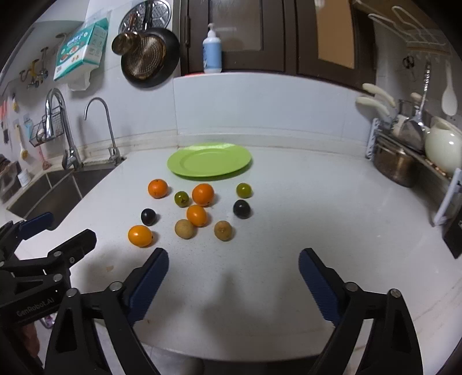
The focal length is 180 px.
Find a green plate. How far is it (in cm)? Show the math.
Location: (209, 159)
Edges: (166, 163), (252, 159)
Apparent size = √((252 − 166)² + (163 − 159)²) = 86 px
Physical size ≈ 22.0 cm
Distance = focal length × physical size ÷ apparent size = 180 × 22.0 ÷ 86 = 46.0 cm
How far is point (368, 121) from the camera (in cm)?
47.8
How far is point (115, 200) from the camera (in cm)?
33.6
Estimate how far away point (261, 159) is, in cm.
49.0
